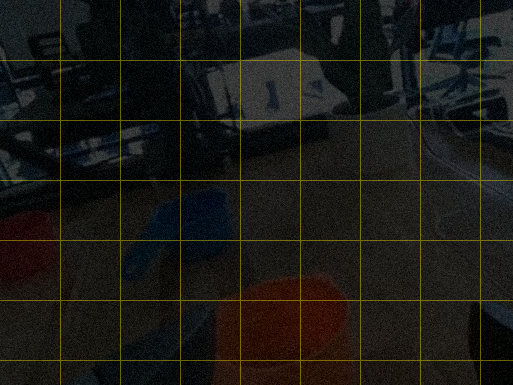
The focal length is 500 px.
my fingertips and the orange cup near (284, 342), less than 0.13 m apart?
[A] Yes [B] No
B
